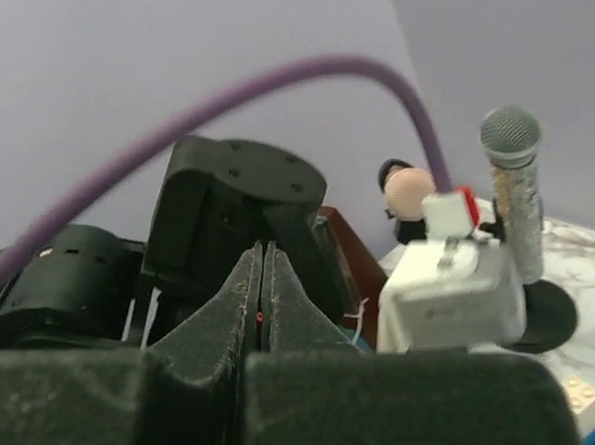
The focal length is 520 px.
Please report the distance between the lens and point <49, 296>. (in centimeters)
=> Approximately 22.0 cm
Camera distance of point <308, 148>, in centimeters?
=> Approximately 78.2 cm
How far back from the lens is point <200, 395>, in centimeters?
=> Approximately 4.4 cm
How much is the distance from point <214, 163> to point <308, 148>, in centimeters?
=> Approximately 57.4 cm
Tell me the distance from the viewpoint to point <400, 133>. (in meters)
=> Approximately 0.873 m
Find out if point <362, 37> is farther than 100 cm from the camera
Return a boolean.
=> False
